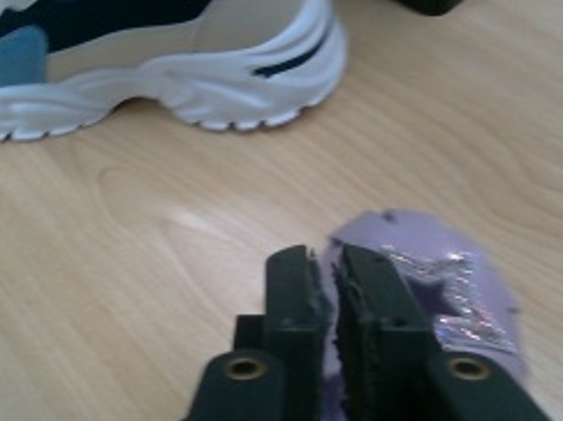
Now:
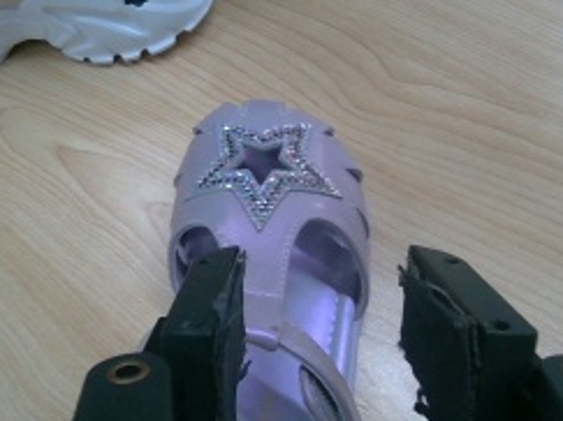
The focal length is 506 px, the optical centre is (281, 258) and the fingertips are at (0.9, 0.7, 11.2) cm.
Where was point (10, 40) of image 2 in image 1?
[121, 96]
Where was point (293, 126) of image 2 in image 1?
[458, 258]
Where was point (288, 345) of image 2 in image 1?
out of view
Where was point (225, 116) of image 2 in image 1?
[374, 231]
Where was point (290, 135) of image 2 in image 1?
[454, 267]
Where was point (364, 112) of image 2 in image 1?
[502, 219]
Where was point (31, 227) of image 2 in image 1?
[130, 311]
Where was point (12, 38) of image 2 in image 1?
[124, 94]
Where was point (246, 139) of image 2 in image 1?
[408, 270]
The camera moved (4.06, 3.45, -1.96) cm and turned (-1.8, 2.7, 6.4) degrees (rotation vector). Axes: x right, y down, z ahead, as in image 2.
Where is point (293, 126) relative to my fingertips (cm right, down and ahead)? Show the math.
In image 1: (458, 258)
Lens distortion: small
Without the rotation = (458, 258) rotated by (1.8, -2.7, -6.4) degrees = (430, 224)
Disparity in x = 430 - 293 = 137 px
Pixels from centre = 430 - 281 = 149 px
Depth = (focal length * move right - pixels from centre * move ahead) / disparity = (506 * 4.06 - 149 * (-1.96)) / 137 = (2054.36 - (-292.04)) / 137 = 2346.4 / 137 = 17.1 cm
Right of the camera = (x - centre x) * depth / focal length = (293 - 281) * 17.1 / 506 = 0.4 cm
Down from the camera = (y - centre y) * depth / focal length = (126 - 258) * 17.1 / 506 = -4.5 cm
From the fingertips = (right, down, depth) - fingertips = (0.4, -4.5, 17.1) - (0.9, 0.7, 11.2) = (-0.5, -5.2, 5.9) cm
Between the fingers? no
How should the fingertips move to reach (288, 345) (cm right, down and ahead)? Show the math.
In image 1: out of view, so can't triangulate
Estimated depth ~ 9.9 cm
Right of the camera = (x - centre x) * depth / focal length = (288 - 281) * 9.9 / 506 = 0.1 cm
Down from the camera = (y - centre y) * depth / focal length = (345 - 258) * 9.9 / 506 = 1.7 cm
From the fingertips = (right, down, depth) - fingertips = (0.1, 1.7, 9.9) - (0.9, 0.7, 11.2) = (-0.8, 1.0, -1.3) cm
Between the fingers? yes
